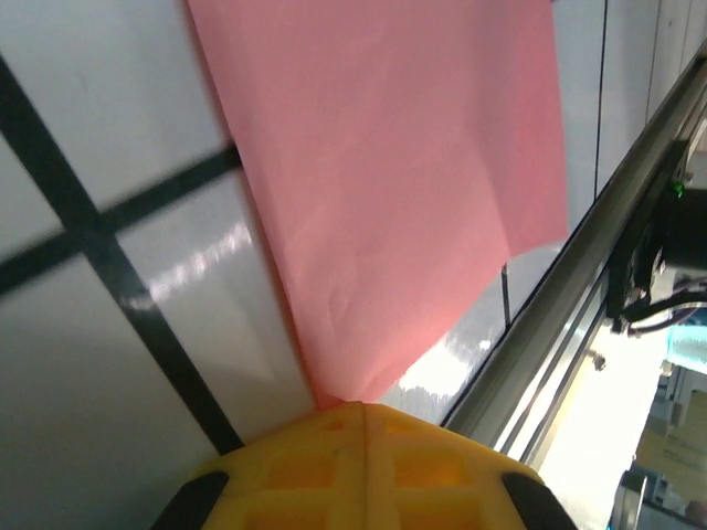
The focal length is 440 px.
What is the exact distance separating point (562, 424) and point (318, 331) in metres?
0.235

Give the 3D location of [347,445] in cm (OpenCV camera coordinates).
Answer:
(-0.1, 3.0, 7.2)

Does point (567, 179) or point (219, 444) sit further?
point (567, 179)

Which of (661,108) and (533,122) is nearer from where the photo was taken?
(533,122)

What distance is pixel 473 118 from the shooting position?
0.361ft

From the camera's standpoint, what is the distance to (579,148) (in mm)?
180

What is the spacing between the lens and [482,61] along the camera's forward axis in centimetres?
10.8

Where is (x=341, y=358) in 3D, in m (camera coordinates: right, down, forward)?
(-0.002, 0.019, 0.091)

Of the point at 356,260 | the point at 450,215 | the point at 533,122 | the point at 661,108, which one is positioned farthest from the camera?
the point at 661,108

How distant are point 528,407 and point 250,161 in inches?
7.22

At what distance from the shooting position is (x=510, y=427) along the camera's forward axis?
186 millimetres

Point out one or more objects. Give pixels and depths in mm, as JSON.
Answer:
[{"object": "metal rail", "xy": [552, 320], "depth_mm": 203}, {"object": "sheet", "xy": [387, 188], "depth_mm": 90}]

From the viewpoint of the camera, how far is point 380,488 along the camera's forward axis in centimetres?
6.1

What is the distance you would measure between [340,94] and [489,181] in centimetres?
6.3

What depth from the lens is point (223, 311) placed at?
0.067m

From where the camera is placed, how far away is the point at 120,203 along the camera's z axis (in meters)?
0.053

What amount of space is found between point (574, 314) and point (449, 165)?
0.540 ft

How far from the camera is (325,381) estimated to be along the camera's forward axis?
0.088 m
